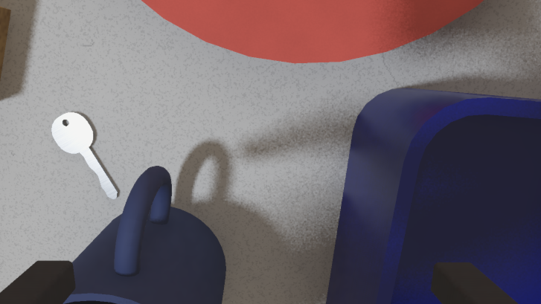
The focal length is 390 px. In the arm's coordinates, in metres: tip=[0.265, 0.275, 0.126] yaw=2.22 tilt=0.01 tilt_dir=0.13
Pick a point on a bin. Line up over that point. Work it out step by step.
Bin: at (454, 217)
Spot straight below the gripper: (253, 166)
Offset right in the picture ≈ 0.117 m
Offset up in the picture ≈ -0.030 m
Picture right, in the arm's axes = (cos(yaw), sin(yaw)) = (cos(2.22), sin(2.22)) = (-0.605, 0.797)
Picture up, in the arm's axes = (-sin(yaw), cos(yaw)) = (-0.797, -0.605)
Move = offset right × picture right + offset up × picture up = 0.117 × (-0.605, 0.797) + (-0.030) × (-0.797, -0.605) = (-0.047, 0.111) m
Target = tip + move = (0.265, 0.275) + (-0.047, 0.111) = (0.218, 0.386) m
Length of the move = √((-0.047)² + 0.111²) = 0.121 m
Lined up already (within 0.02 m)? 0.121 ≥ 0.02, so no
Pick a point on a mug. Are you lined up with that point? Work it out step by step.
Mug: at (152, 288)
Spot straight below the gripper: (253, 166)
Offset right in the picture ≈ -0.040 m
Offset up in the picture ≈ -0.029 m
Picture right, in the arm's axes = (cos(yaw), sin(yaw)) = (cos(2.22), sin(2.22)) = (-0.605, 0.797)
Picture up, in the arm's axes = (-sin(yaw), cos(yaw)) = (-0.797, -0.605)
Move = offset right × picture right + offset up × picture up = -0.040 × (-0.605, 0.797) + (-0.029) × (-0.797, -0.605) = (0.047, -0.014) m
Target = tip + move = (0.265, 0.275) + (0.047, -0.014) = (0.312, 0.261) m
Length of the move = √(0.047² + (-0.014)²) = 0.049 m
Lined up (within 0.02 m)? 0.049 ≥ 0.02, so no
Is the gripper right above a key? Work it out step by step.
Key: at (81, 143)
Spot straight below the gripper: (253, 166)
Offset right in the picture ≈ -0.098 m
Offset up in the picture ≈ 0.014 m
Picture right, in the arm's axes = (cos(yaw), sin(yaw)) = (cos(2.22), sin(2.22)) = (-0.605, 0.797)
Picture up, in the arm's axes = (-sin(yaw), cos(yaw)) = (-0.797, -0.605)
Move = offset right × picture right + offset up × picture up = -0.098 × (-0.605, 0.797) + 0.014 × (-0.797, -0.605) = (0.048, -0.087) m
Target = tip + move = (0.265, 0.275) + (0.048, -0.087) = (0.313, 0.188) m
Length of the move = √(0.048² + (-0.087)²) = 0.099 m
Lined up (within 0.02 m)? 0.099 ≥ 0.02, so no
